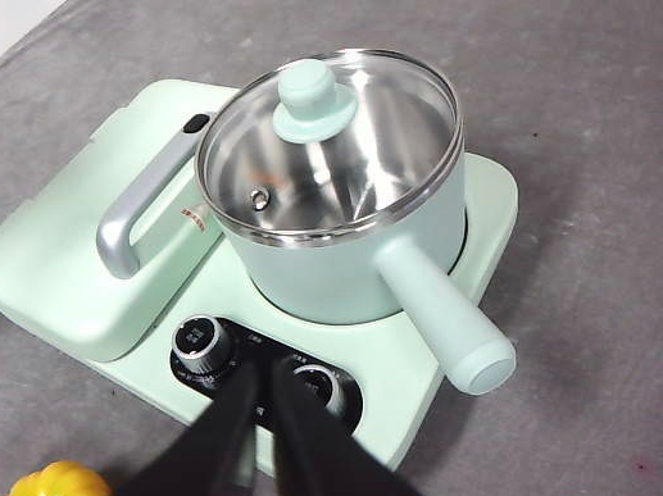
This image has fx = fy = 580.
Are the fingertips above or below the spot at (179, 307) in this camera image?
below
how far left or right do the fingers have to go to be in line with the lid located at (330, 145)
1.4 inches to the right
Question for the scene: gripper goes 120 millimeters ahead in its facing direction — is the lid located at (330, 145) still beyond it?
yes
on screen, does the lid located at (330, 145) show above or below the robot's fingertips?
above
